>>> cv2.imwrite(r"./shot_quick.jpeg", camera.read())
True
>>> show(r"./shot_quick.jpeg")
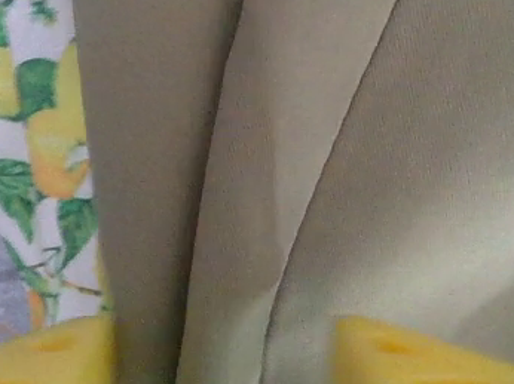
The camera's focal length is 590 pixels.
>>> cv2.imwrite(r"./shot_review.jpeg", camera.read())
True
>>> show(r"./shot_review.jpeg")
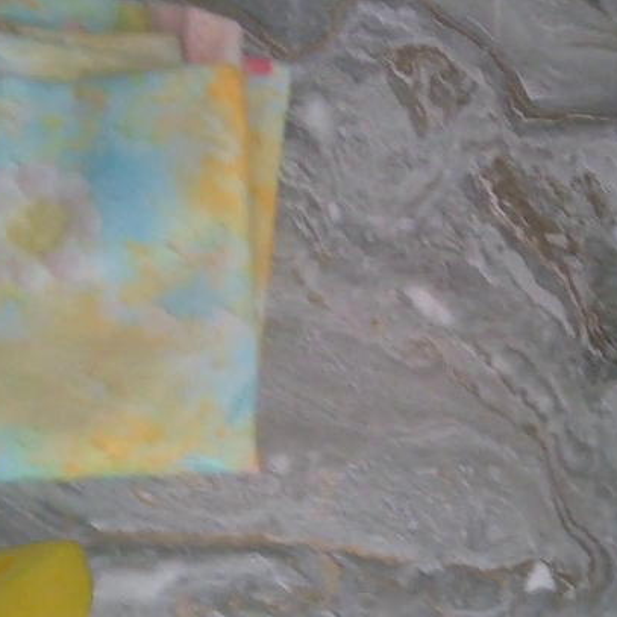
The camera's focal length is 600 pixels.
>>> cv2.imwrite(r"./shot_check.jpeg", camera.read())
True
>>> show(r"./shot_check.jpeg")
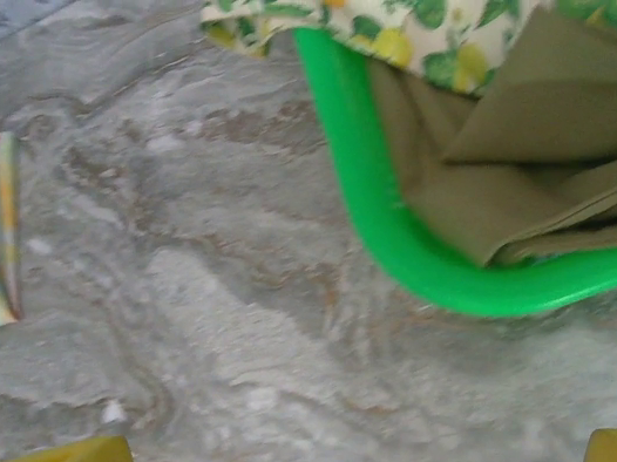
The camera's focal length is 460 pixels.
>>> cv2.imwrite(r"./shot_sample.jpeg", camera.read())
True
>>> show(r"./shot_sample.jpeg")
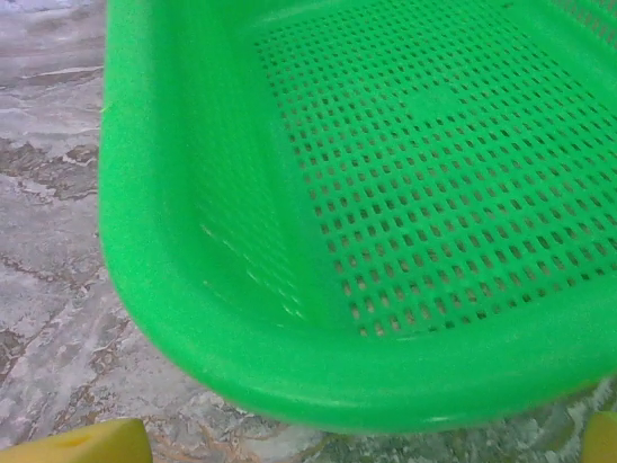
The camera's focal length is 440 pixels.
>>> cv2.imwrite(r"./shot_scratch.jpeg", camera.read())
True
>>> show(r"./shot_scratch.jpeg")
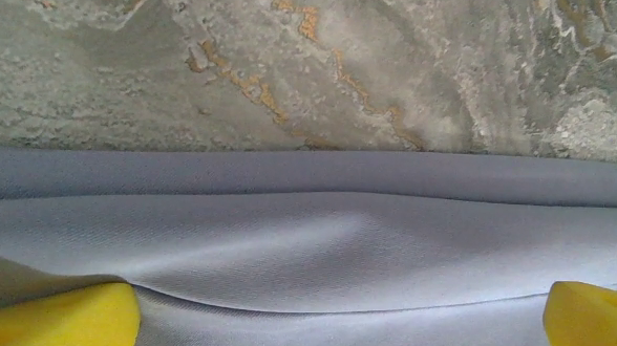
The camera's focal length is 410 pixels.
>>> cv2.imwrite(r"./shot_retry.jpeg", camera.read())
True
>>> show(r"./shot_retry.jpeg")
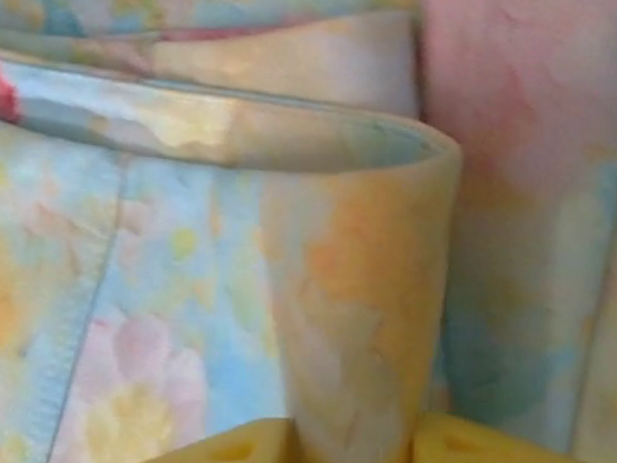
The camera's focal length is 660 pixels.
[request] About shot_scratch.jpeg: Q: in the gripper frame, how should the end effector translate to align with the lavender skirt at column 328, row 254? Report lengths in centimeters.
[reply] left 0.3 centimetres and up 0.5 centimetres
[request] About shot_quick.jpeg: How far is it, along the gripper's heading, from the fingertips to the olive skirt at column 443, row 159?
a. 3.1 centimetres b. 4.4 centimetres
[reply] a
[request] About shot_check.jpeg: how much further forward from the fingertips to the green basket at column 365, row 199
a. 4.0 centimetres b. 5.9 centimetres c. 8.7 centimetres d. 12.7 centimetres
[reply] d
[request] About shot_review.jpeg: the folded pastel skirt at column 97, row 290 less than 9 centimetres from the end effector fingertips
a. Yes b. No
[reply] b
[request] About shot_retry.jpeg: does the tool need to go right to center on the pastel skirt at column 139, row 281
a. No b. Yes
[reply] a
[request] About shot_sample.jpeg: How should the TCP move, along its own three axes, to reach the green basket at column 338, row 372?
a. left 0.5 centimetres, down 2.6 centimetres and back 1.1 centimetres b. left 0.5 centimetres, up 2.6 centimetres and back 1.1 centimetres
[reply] b
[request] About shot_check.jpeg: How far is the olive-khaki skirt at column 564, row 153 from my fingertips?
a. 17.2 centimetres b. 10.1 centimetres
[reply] a
